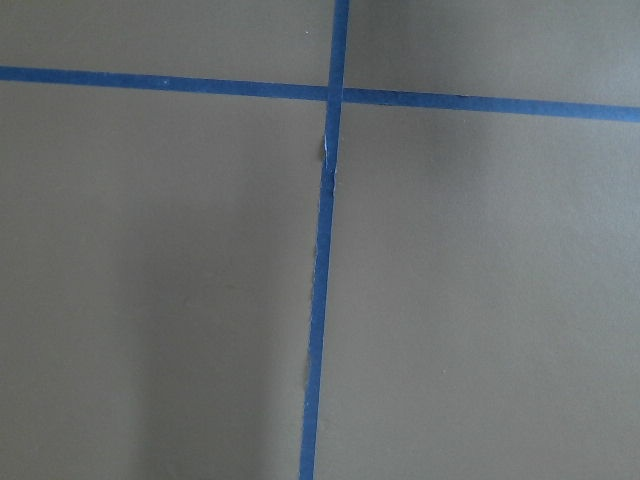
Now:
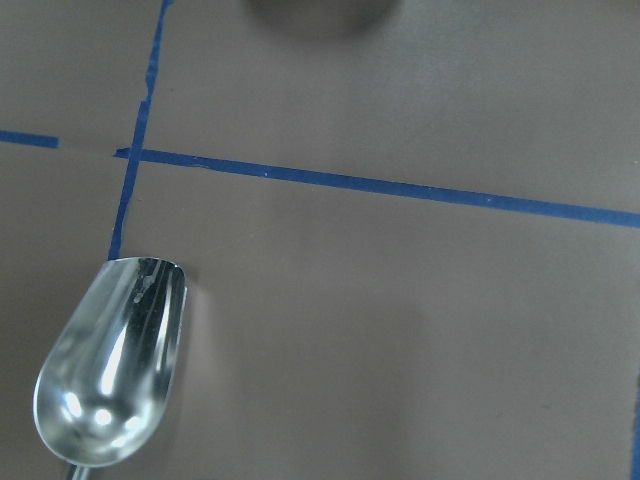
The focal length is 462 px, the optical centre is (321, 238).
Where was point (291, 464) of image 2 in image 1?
out of view
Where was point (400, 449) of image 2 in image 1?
[94, 344]
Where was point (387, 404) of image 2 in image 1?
[78, 302]
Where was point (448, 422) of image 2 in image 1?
[139, 312]
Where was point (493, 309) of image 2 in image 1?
[176, 195]
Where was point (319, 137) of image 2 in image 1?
out of view
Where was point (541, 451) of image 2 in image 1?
[229, 329]
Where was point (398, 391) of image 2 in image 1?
[88, 287]
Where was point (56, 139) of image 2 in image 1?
out of view
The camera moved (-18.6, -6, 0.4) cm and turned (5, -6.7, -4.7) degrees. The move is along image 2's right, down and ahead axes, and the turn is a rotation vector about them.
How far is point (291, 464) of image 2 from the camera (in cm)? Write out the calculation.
Same point in image 1: out of view, so can't triangulate
Estimated depth ~ 34.3 cm
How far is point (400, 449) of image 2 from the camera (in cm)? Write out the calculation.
Same point in image 1: (94, 344)
Lens distortion: small
With the camera's turn undone = (94, 344) rotated by (-5, 6.7, 4.7) degrees = (144, 364)
Parallax in x = 144 - 400 = -256 px
Pixels from centre = 144 - 321 = -177 px
Depth = (focal length * move right - pixels from centre * move ahead) / parallax = (462 * (-18.6) - (-177) * 0.4) / (-256) = (-8593.2 - (-70.8)) / (-256) = -8522.4 / (-256) = 33.3 cm
